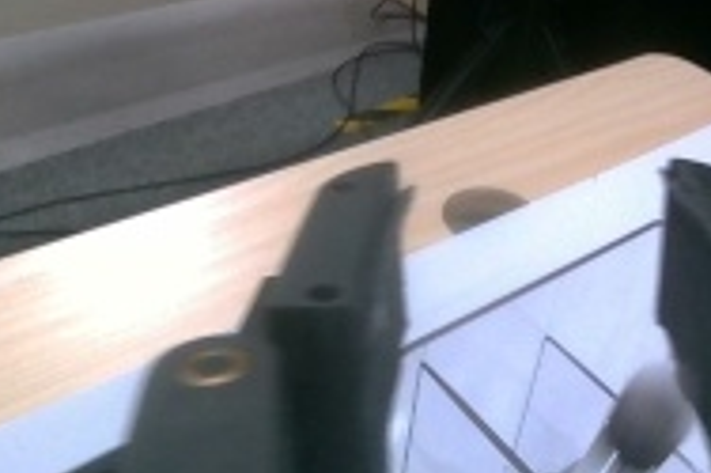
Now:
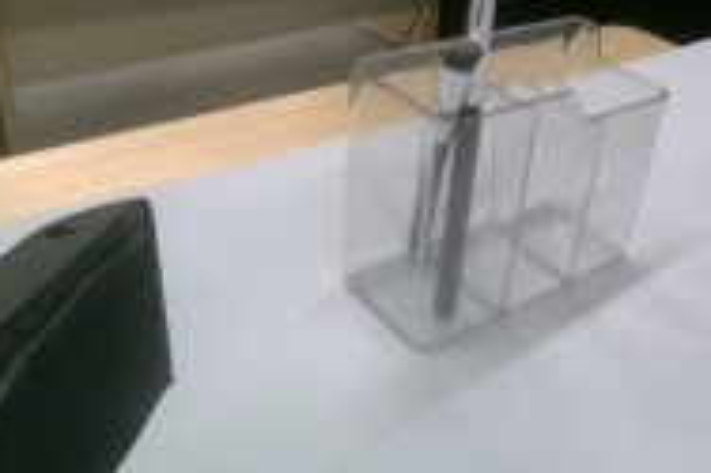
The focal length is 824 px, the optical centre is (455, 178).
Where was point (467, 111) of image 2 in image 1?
out of view
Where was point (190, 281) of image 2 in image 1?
out of view
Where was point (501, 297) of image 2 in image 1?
out of view
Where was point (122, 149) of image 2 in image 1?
out of view
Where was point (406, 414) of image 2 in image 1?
out of view
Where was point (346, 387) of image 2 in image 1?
out of view
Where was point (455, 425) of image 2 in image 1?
out of view
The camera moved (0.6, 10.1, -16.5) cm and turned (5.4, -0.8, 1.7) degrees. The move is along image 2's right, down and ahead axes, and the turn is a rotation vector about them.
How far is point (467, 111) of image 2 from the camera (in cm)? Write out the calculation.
Same point in image 1: out of view, so can't triangulate
Depth ≈ 27.1 cm
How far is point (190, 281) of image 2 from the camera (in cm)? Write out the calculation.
Same point in image 1: out of view, so can't triangulate
Depth ≈ 34.1 cm
